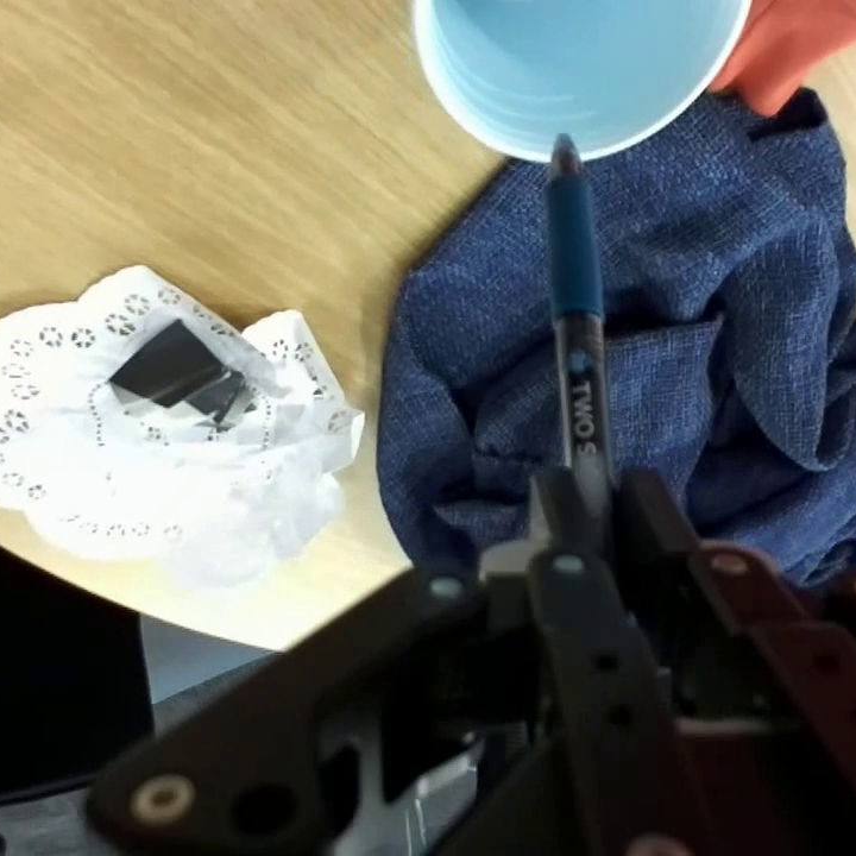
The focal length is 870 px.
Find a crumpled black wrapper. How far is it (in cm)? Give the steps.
Location: (174, 367)
Edge pixels: (140, 347), (220, 420)
Apparent span = √((220 − 140)² + (420 − 347)²) = 108 px
Actual span ≈ 5.3 cm
Depth = focal length × actual span ÷ apparent span = 870 × 5.3 ÷ 108 = 42.7 cm
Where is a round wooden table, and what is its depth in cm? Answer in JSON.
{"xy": [203, 132], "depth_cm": 37.6}
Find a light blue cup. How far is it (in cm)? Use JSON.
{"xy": [578, 60], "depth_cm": 28.6}
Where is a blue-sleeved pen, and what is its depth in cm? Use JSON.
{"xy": [576, 243], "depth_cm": 17.9}
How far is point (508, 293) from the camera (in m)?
0.451
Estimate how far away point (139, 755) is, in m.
0.090
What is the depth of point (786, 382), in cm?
45.3
